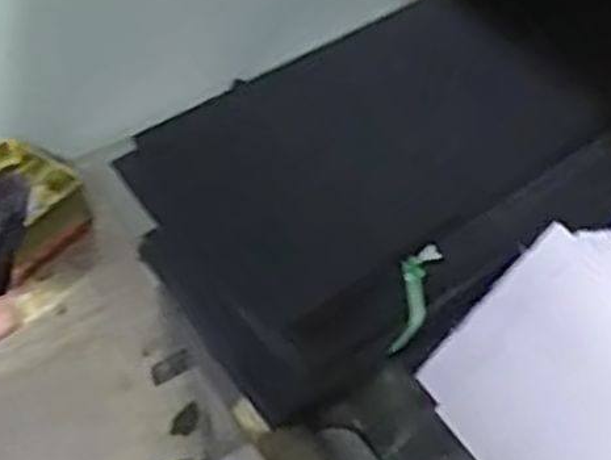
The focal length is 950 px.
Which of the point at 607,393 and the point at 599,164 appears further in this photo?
the point at 599,164

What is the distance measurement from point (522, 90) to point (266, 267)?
226mm

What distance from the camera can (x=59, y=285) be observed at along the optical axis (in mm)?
887

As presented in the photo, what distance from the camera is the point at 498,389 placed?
0.757 m

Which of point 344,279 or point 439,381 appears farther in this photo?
point 439,381

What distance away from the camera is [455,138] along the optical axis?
68.2cm

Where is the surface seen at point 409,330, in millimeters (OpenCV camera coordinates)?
(80, 77, 740)

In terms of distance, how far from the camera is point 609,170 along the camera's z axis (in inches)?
32.31

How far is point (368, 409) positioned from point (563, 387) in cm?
16.2

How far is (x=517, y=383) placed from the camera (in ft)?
2.463

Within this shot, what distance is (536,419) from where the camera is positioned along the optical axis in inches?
29.01

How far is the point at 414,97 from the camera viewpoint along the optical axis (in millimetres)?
701

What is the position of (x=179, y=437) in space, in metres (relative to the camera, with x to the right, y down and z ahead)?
(-0.098, 0.160, 0.765)

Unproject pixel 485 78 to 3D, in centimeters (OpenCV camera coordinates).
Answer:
(13.4, -11.3, 69.7)

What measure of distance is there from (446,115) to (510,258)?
6.04 inches

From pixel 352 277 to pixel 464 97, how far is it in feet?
0.517

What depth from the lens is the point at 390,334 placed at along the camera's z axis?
2.374ft

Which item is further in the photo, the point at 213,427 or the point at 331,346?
the point at 213,427

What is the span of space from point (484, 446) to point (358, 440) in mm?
100

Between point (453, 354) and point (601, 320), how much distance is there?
4.77 inches

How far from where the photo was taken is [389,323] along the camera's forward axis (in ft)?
2.343
